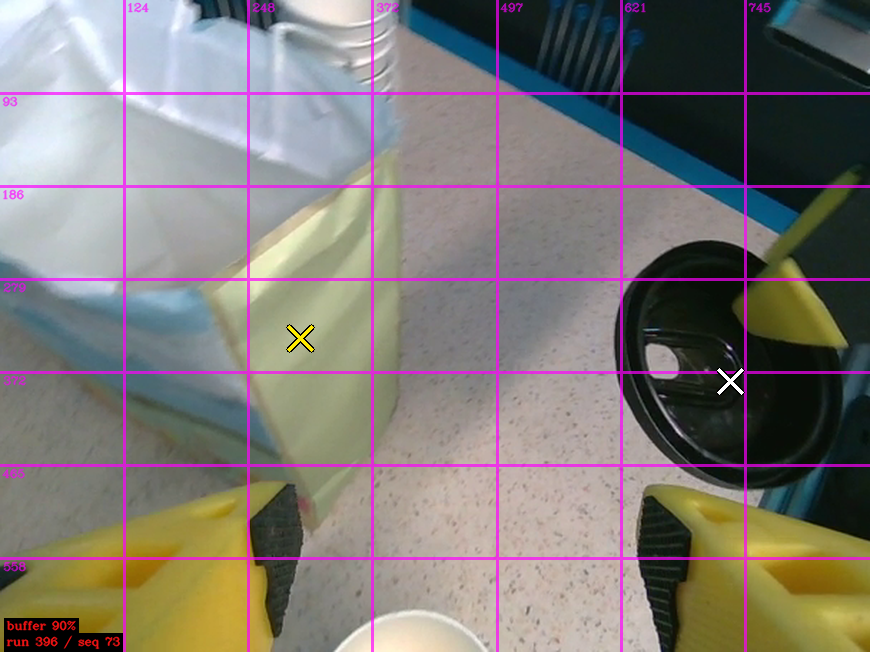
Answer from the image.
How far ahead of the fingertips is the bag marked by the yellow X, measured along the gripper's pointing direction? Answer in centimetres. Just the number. 12
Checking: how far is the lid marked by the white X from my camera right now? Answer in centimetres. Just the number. 21
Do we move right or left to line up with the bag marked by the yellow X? left
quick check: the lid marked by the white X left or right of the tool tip right
